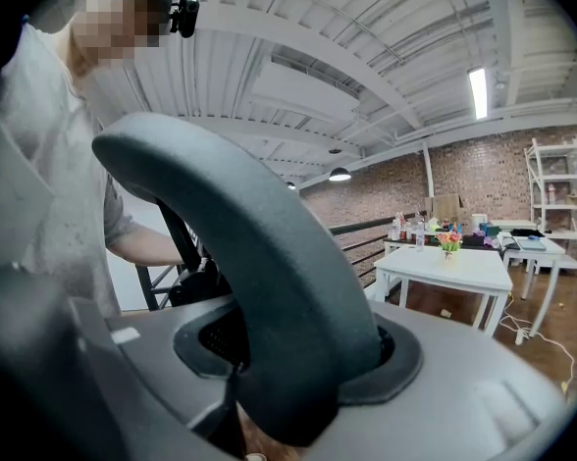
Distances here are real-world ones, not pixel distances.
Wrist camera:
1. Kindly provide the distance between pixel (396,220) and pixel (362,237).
10.6 ft
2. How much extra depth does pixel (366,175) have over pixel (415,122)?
7.1 ft
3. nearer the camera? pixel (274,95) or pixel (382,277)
Pixel (382,277)
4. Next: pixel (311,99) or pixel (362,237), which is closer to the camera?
Pixel (311,99)
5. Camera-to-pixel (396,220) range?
4.8 ft
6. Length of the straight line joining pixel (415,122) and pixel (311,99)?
6.9 ft
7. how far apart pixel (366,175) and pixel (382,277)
13.4 ft
